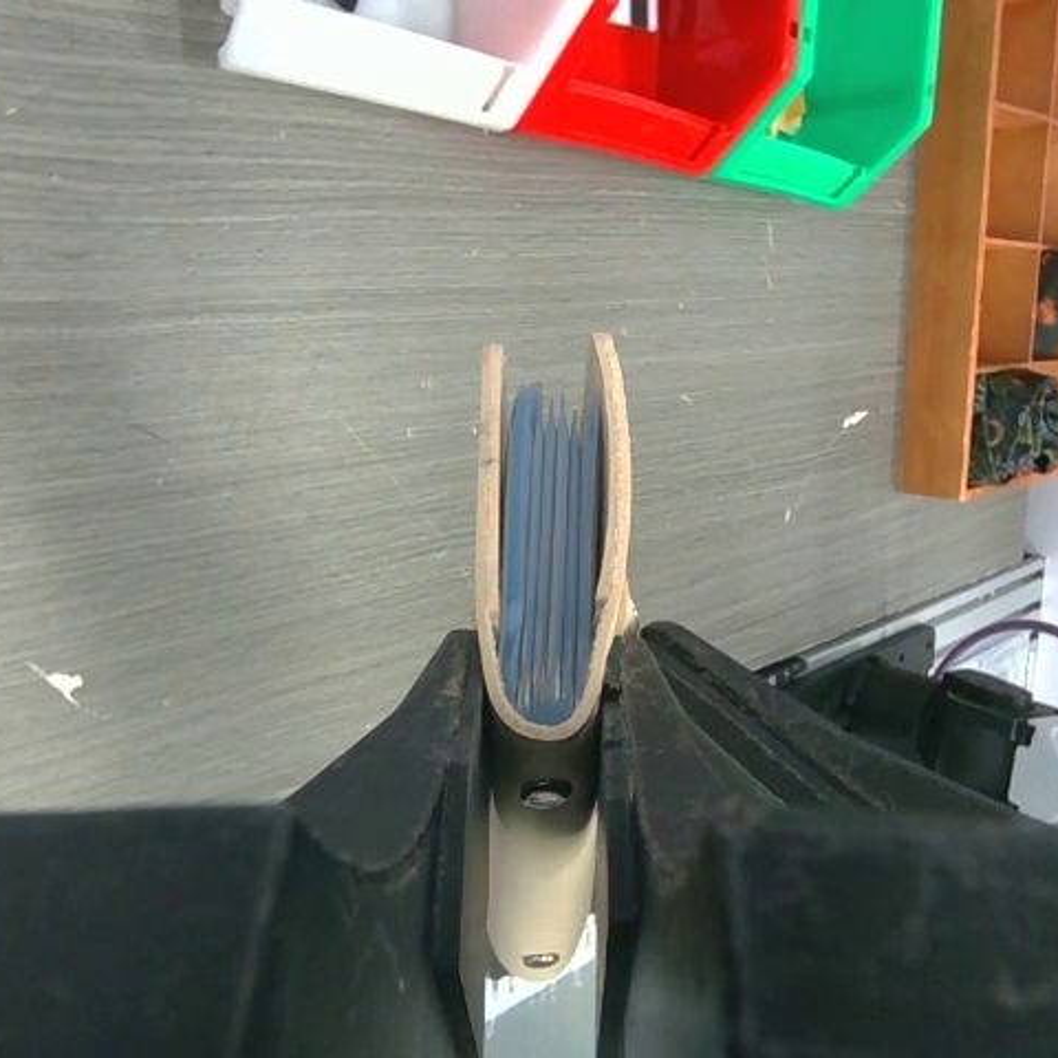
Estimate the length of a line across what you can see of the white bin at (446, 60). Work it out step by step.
Actual size ≈ 12.1 cm
Edge pixels: (223, 66), (549, 66)
Size in the image = 549 - 223 = 326 px
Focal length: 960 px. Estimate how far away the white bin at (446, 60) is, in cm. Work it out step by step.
Distance from the camera = focal length · actual size / size in the image = 960 · 12.1 / 326 = 35.6 cm
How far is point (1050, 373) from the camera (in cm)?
70.8
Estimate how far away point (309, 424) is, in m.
0.38
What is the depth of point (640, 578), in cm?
52.2
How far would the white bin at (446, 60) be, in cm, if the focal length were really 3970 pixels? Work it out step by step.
Distance from the camera = focal length · actual size / size in the image = 3970 · 12.1 / 326 = 147.4 cm
